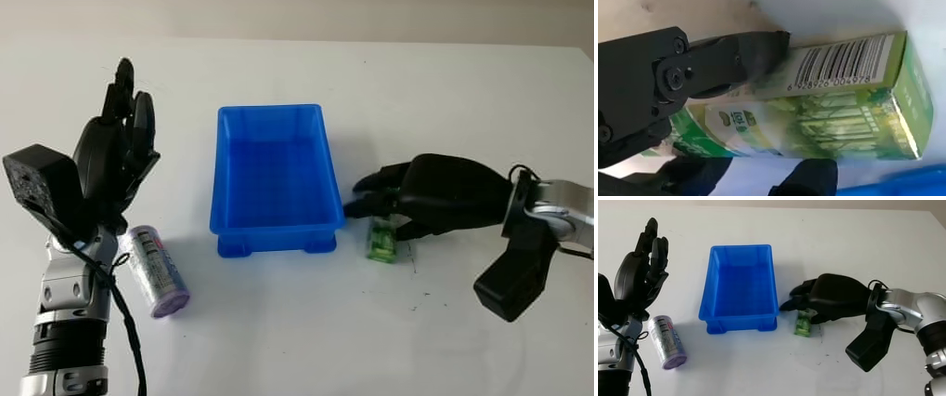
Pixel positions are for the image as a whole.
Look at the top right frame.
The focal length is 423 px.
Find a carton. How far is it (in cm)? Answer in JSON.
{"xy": [845, 111], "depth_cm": 13.1}
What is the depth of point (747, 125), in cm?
15.4
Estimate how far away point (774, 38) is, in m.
0.143
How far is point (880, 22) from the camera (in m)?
0.134
